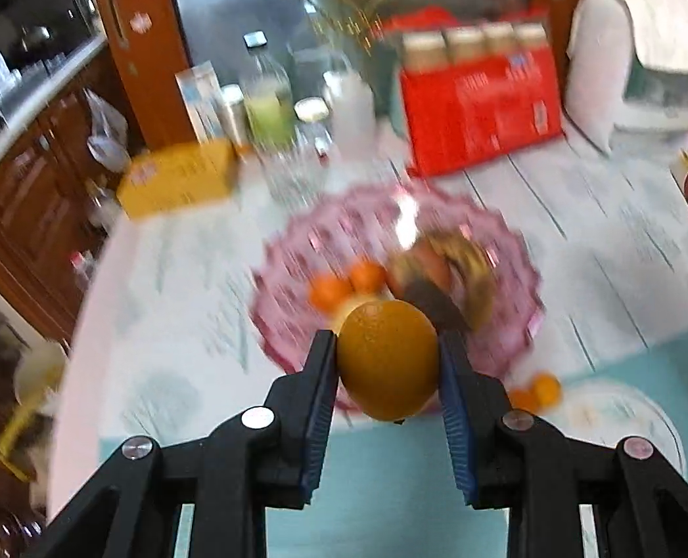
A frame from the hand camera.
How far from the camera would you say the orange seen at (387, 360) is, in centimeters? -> Somewhere near 10.8 cm.
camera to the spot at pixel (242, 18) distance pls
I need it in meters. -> The depth is 0.541 m.
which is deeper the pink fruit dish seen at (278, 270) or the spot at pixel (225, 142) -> the spot at pixel (225, 142)
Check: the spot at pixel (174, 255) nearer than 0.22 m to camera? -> No
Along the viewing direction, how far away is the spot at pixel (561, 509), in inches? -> I'd estimate 2.0 in.
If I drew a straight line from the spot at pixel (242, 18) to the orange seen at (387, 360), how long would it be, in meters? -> My estimate is 0.644 m.
